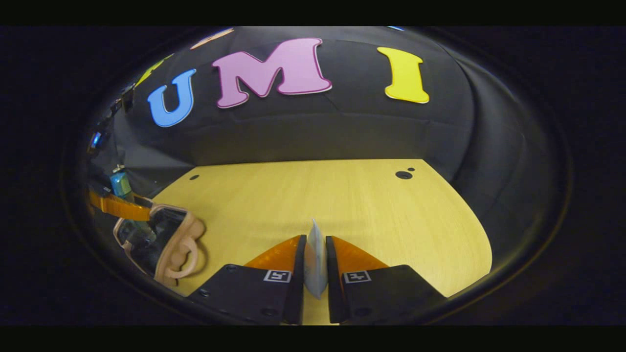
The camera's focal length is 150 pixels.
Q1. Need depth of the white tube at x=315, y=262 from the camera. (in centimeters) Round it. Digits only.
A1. 9

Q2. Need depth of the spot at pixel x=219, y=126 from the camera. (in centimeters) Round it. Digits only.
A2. 44

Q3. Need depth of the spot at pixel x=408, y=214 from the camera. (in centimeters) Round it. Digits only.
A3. 27

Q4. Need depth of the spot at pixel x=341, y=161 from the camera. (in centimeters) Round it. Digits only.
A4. 50

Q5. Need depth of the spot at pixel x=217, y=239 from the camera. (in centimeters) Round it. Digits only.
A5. 24

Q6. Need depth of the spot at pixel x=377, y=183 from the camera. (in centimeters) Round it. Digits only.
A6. 38

